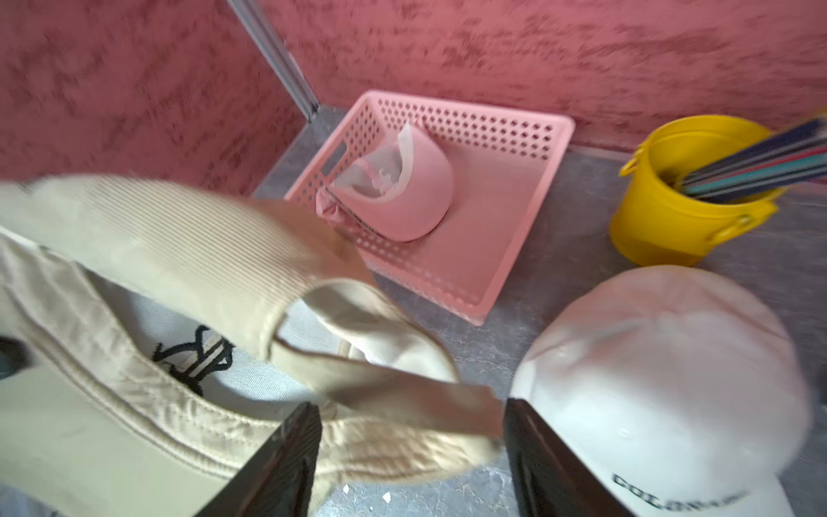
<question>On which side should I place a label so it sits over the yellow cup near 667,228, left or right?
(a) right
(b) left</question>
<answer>(a) right</answer>
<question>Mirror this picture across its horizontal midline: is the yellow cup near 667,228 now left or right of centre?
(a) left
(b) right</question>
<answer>(b) right</answer>
